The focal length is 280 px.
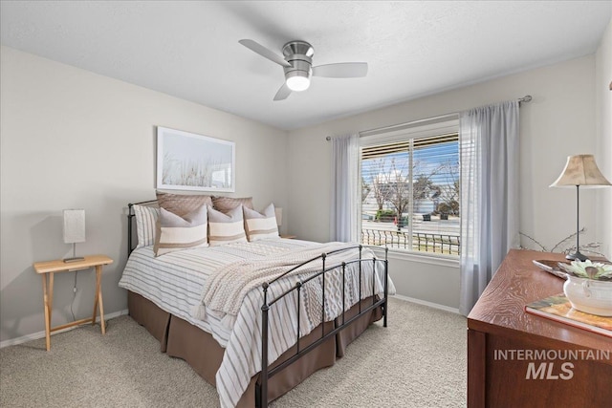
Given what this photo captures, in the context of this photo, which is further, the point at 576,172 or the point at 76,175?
the point at 76,175

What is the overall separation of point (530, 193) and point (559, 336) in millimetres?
2550

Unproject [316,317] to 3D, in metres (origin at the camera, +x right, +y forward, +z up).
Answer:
(0.08, 1.99, -0.82)

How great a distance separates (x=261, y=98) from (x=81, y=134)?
1.99m

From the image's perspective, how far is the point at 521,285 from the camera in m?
1.28

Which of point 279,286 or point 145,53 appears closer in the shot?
point 279,286

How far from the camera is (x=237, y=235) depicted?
10.8 ft

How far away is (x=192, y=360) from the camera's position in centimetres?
203

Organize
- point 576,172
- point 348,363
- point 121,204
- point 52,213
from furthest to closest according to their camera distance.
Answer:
1. point 121,204
2. point 52,213
3. point 348,363
4. point 576,172

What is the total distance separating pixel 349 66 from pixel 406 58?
2.44 feet

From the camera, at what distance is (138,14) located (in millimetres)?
2014

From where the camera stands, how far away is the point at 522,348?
854 mm

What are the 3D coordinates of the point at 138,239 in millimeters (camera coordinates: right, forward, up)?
(-1872, 3074, -395)

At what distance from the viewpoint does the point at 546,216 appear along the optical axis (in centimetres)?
267

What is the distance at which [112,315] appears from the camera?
3014mm

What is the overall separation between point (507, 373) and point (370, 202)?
3.27 m

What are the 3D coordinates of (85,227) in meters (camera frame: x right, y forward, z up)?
(-2.24, 2.80, -0.24)

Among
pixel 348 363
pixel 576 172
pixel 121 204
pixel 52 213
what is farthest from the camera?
pixel 121 204

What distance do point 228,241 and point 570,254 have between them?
2.96 meters

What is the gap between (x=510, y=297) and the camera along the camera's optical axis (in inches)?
43.0

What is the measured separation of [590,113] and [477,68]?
1.03 m

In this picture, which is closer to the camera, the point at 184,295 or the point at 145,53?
the point at 184,295

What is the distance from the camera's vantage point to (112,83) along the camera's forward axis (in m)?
3.02
